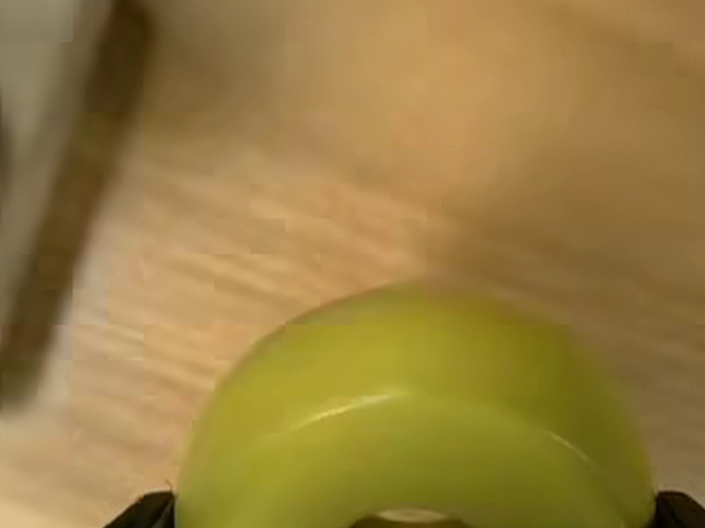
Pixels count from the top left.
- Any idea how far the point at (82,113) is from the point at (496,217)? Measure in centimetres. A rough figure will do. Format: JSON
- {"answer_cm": 7}
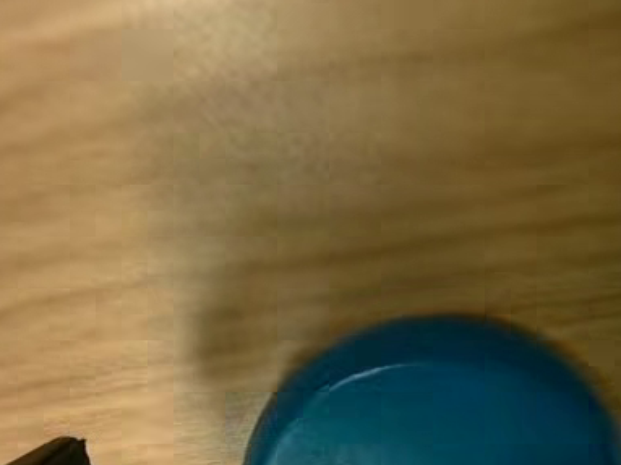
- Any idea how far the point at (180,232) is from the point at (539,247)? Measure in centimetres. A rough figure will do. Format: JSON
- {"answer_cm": 6}
